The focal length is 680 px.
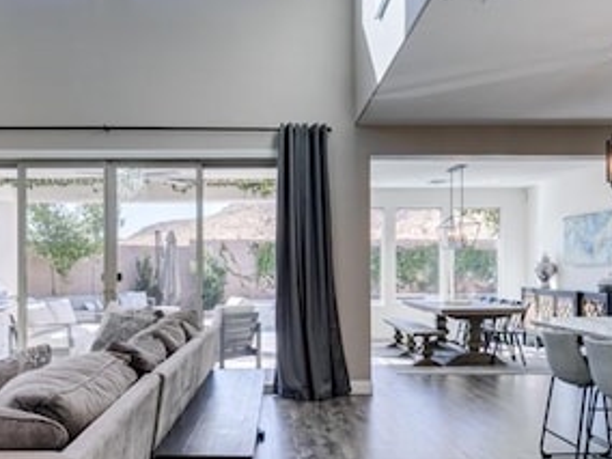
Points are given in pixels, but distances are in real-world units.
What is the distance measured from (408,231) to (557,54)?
707 centimetres

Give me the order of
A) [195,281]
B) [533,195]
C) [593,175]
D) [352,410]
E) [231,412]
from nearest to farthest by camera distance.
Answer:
[231,412]
[352,410]
[195,281]
[593,175]
[533,195]

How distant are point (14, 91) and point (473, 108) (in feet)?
13.7

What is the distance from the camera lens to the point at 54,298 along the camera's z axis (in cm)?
652

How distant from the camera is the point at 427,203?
1146cm

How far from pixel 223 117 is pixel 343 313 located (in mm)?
2174

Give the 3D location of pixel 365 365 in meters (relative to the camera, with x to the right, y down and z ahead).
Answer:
(0.55, 1.29, 6.37)

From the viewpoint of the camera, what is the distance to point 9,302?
21.3 feet

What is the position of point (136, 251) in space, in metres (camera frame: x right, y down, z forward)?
(-1.68, 0.22, 6.60)

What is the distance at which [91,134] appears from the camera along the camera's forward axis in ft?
20.7

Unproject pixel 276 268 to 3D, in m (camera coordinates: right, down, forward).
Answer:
(-0.28, 0.37, 6.31)

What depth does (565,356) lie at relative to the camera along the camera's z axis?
13.4 feet

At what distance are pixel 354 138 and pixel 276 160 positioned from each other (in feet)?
2.51

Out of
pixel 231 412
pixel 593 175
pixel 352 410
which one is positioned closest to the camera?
pixel 231 412

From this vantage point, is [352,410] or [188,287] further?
[188,287]

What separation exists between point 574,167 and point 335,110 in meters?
4.92

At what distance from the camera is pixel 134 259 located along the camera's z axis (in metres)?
6.59

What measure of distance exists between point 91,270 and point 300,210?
7.09 feet

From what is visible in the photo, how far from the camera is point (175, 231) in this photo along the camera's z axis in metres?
6.64

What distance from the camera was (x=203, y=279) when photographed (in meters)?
6.63

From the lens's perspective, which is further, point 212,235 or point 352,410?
point 212,235

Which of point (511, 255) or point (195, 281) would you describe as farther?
point (511, 255)

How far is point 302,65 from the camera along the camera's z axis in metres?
6.44
